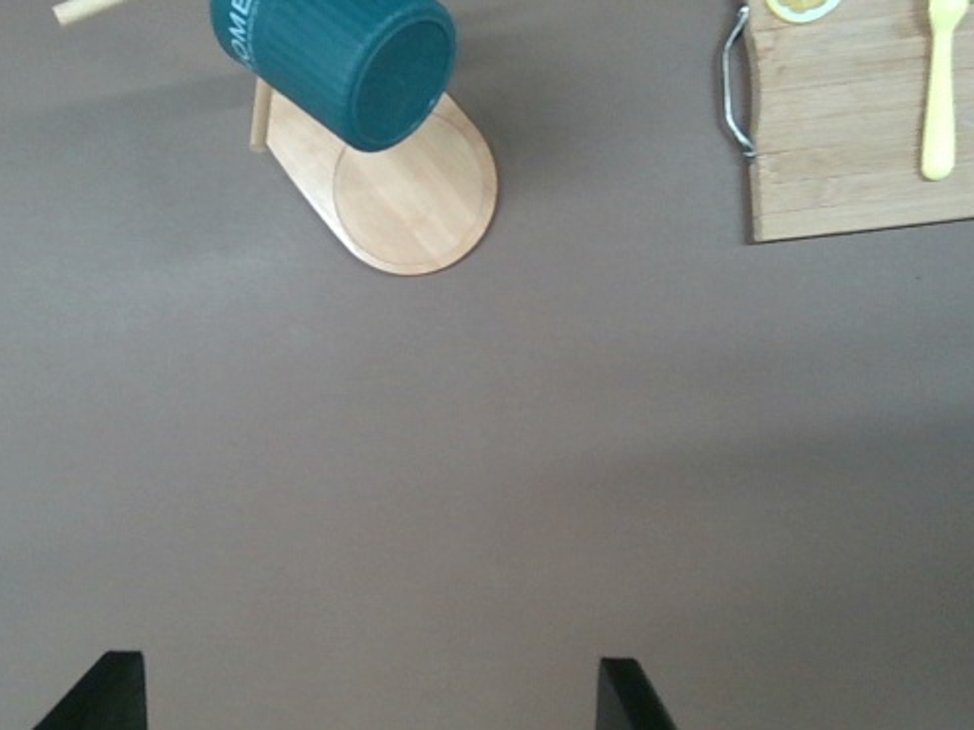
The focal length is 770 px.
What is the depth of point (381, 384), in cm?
63.9
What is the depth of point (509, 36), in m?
0.594
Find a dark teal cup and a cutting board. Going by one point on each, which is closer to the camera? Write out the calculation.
Dark teal cup: pixel (325, 18), depth ≈ 33.4 cm
Cutting board: pixel (840, 78), depth ≈ 57.0 cm
Depths: 33.4 < 57.0
Closer: dark teal cup
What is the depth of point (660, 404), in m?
0.630
